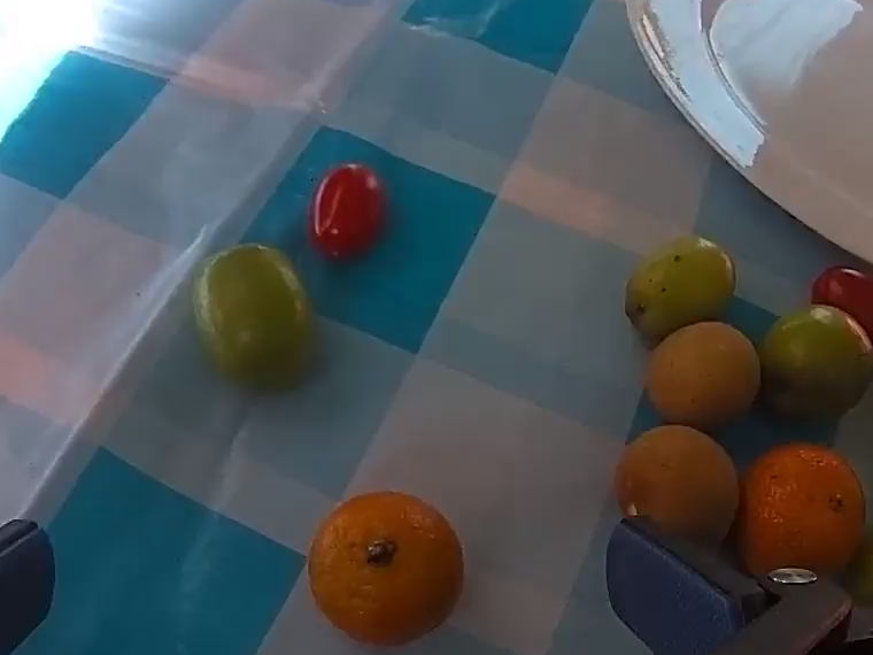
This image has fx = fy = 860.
### Judging by the photo, is the white plate at x=837, y=77 more to the left or more to the right than the orange at x=385, y=565?
[a] left
[b] right
b

### To reach the green fruit at x=250, y=306, which way would the white plate at x=837, y=77 need to slide across the image, right or left?
[a] left
[b] right
a

### Relative to the camera, is the white plate at x=837, y=77 closer or farther than the orange at x=385, y=565?
[a] farther
[b] closer
a

### Horizontally, relative to the white plate at x=837, y=77, is the red tomato at x=346, y=202 left or right in the picture?
[a] right
[b] left
b

### Using the green fruit at x=250, y=306 as the anchor, which vertical direction in the image is the red tomato at x=346, y=202? Choose up or down.
[a] up
[b] down
a

### The direction from the red tomato at x=346, y=202 to the white plate at x=837, y=77 in the image: down or up?
[a] down
[b] up
b

